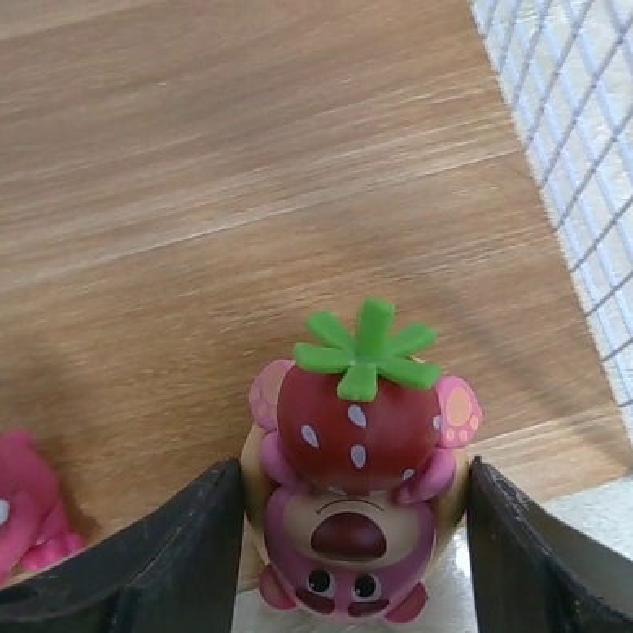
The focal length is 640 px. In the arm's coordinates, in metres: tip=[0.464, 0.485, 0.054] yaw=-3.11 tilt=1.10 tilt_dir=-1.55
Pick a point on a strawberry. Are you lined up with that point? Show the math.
Strawberry: pixel (357, 405)
Where the gripper would land, going straight down: (355, 475)
Gap right in the picture ~ 0.000 m
Gap up in the picture ~ 0.009 m
Picture right, in the arm's axes = (cos(yaw), sin(yaw)) = (cos(-3.11), sin(-3.11)) = (-1.000, -0.032)
Picture up, in the arm's axes = (-sin(yaw), cos(yaw)) = (0.032, -1.000)
Move = gap right * picture right + gap up * picture up = 0.000 * (-1.000, -0.032) + 0.009 * (0.032, -1.000) = (0.000, -0.009) m
Goal = tip + move = (0.464, 0.485) + (0.000, -0.009) = (0.464, 0.476) m
Length of the move = sqrt(0.000**2 + (-0.009)**2) = 0.009 m
Lined up (within 0.02 m)? 0.009 < 0.02, so yes
